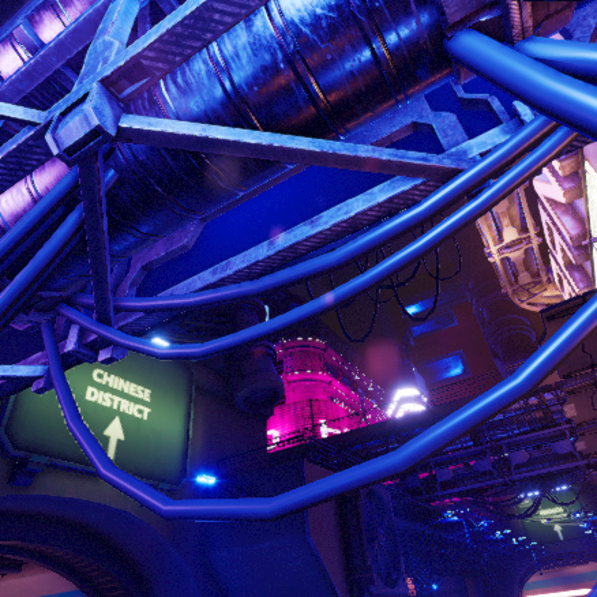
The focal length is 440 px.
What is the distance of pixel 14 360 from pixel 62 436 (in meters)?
9.20

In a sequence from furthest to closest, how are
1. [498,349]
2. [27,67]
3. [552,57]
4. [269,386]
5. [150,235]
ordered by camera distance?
[498,349]
[269,386]
[27,67]
[150,235]
[552,57]

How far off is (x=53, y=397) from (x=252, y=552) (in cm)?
967

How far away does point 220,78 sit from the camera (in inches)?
115

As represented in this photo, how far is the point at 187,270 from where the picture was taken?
5.42 metres

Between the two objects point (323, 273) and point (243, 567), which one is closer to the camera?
point (323, 273)

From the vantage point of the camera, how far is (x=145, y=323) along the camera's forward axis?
4.74 metres

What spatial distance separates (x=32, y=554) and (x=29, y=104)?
60.9 feet

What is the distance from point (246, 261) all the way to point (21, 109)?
2.06 m

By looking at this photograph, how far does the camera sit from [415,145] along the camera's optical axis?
14.6ft

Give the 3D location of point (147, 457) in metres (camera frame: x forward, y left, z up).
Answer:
(17.11, 5.70, -5.95)

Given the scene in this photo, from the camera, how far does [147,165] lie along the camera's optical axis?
131 inches

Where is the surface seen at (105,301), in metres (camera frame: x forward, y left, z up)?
(4.03, 1.76, -0.02)

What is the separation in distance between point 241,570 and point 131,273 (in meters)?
17.1

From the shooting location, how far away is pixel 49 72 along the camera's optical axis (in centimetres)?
457

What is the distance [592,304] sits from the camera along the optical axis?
88.1 inches

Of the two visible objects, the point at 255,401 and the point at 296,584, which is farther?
the point at 255,401

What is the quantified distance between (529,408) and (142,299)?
98.7ft

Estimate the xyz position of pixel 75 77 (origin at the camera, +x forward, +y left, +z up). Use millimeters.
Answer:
(4961, 2588, 2590)

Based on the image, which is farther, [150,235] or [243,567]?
[243,567]

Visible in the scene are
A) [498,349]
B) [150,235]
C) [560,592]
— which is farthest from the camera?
[560,592]

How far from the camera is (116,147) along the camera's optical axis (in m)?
3.31

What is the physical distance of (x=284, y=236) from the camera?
4004mm
